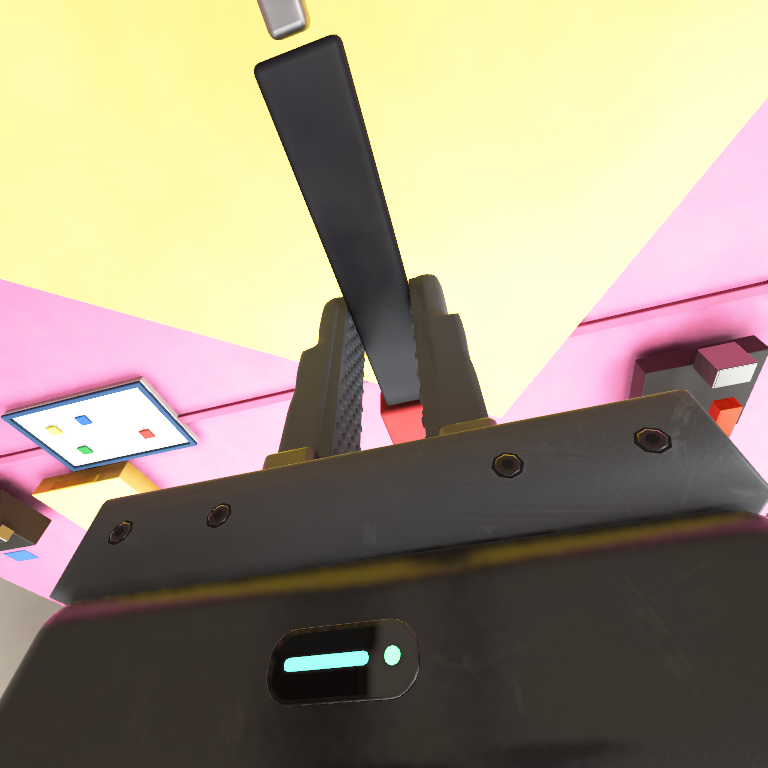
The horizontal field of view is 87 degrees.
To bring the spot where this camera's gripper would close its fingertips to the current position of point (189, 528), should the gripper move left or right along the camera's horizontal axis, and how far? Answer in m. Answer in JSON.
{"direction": "left", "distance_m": 0.035}

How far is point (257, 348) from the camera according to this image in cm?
35.6

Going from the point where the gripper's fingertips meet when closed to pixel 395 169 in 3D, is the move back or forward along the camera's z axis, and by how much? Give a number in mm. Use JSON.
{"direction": "forward", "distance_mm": 109}

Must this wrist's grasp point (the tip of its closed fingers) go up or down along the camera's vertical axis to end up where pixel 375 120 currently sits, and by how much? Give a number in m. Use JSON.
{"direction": "up", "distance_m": 0.131}

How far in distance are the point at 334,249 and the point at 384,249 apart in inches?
0.61

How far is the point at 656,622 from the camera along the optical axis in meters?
0.04

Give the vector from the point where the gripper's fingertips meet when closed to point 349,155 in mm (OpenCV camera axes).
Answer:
(-10, -32, -45)

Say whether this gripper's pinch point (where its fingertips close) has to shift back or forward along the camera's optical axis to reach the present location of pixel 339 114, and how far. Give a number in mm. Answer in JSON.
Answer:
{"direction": "back", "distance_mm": 51}

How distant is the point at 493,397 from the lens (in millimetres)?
399

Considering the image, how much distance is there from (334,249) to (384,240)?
16 mm

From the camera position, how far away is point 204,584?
6.3cm

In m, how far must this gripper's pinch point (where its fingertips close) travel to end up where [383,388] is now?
0.03

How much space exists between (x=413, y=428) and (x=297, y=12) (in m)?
0.14

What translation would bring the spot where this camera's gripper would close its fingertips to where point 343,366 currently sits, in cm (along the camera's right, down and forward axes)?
(-1.3, 2.3, -3.3)

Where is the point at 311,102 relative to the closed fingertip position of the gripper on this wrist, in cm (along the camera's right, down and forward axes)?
(-1.9, -4.1, -5.3)

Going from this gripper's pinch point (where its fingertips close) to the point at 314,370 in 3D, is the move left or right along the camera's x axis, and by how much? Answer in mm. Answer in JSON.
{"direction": "left", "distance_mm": 21}

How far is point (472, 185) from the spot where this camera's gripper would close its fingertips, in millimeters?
167

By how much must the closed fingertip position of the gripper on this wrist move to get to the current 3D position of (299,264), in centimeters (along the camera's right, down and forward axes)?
(-6.5, -6.2, 15.2)

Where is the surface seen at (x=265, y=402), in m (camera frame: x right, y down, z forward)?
(-0.173, 0.027, 0.586)

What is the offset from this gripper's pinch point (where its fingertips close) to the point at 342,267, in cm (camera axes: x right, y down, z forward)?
(-1.4, -0.9, -2.4)
